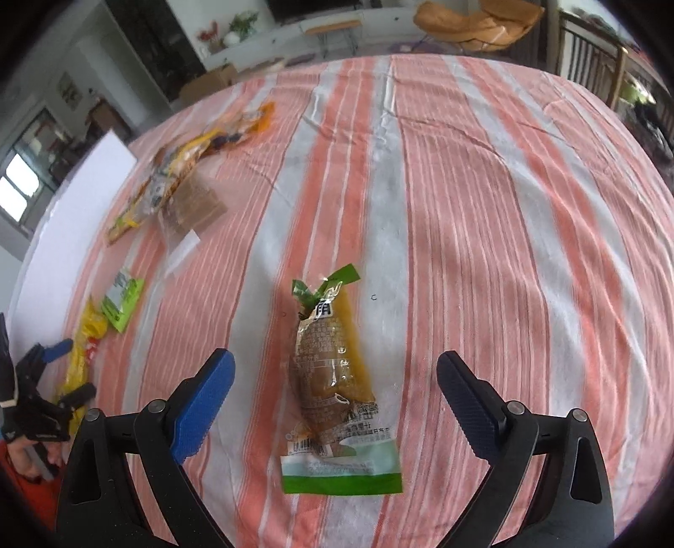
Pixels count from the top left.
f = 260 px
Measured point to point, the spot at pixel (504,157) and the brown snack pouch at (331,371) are 8 inches apart.
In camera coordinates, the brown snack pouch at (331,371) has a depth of 4 inches.
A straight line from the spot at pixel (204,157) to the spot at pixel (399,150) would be 9 inches long.
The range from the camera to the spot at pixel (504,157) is 6 inches.
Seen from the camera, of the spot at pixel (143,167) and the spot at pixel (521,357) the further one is the spot at pixel (143,167).
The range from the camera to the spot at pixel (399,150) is 7 inches.
